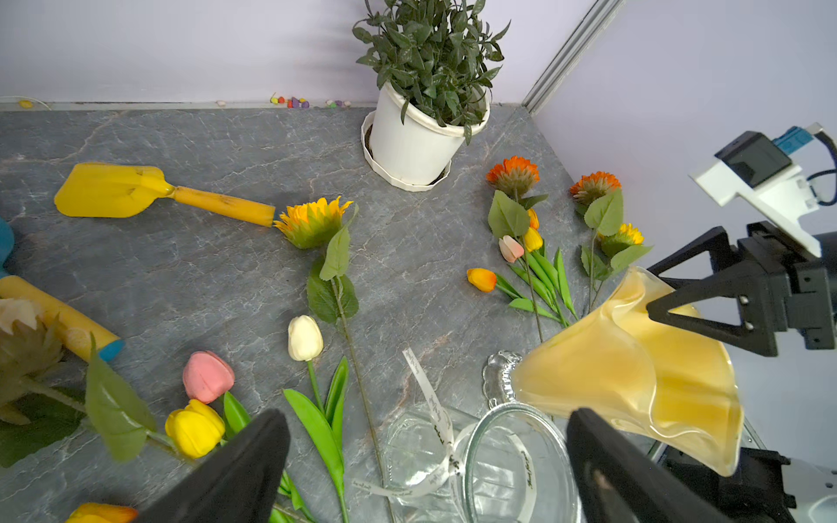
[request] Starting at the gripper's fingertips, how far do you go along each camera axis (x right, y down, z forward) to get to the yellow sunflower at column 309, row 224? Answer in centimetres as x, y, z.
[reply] -13.0, -8.7, 24.5
